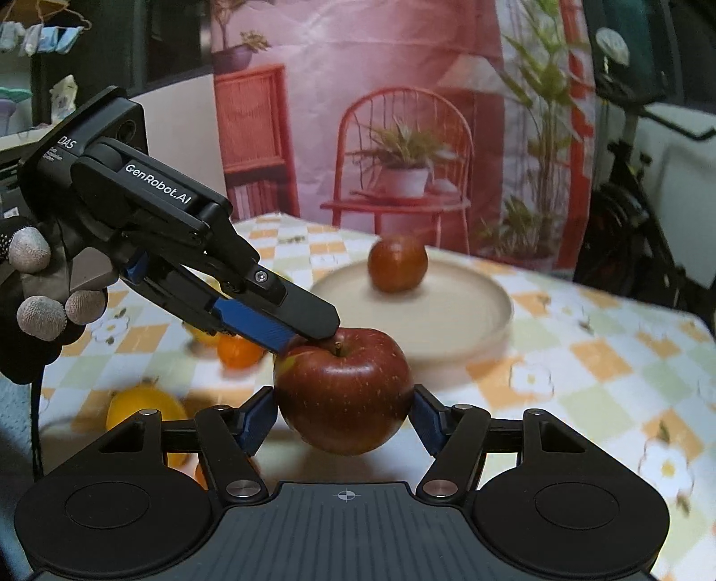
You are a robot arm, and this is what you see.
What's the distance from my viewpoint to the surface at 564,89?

Approximately 72.7cm.

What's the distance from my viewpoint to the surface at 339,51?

Approximately 70.2cm.

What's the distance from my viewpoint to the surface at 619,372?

Approximately 21.5cm.

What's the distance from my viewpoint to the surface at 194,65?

Approximately 100.4cm.

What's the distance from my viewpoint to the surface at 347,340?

Approximately 13.6cm.

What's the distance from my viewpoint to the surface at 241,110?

Approximately 77.3cm.

